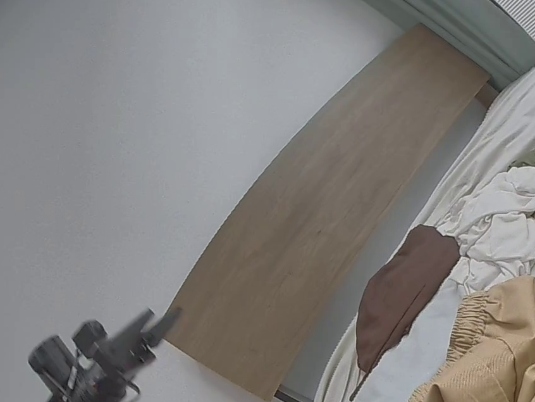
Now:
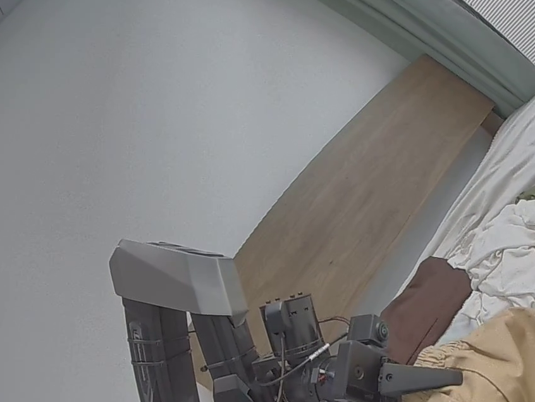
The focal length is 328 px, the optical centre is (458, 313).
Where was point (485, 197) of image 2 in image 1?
[478, 166]
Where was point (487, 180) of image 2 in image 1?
[480, 150]
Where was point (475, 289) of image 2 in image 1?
[464, 255]
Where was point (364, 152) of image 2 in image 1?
[356, 120]
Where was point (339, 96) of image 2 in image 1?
[331, 64]
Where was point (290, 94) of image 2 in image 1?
[281, 61]
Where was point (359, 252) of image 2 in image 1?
[348, 221]
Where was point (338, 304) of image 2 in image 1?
[326, 274]
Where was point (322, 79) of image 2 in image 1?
[315, 47]
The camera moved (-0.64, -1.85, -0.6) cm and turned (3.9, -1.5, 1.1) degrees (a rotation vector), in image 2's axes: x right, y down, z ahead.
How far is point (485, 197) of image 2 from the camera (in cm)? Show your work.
Match in image 1: (478, 166)
Lens distortion: too large to triangulate
Depth ≈ 82.5 cm
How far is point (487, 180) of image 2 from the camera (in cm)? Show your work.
Match in image 1: (480, 150)
Lens distortion: too large to triangulate
Depth ≈ 96.8 cm
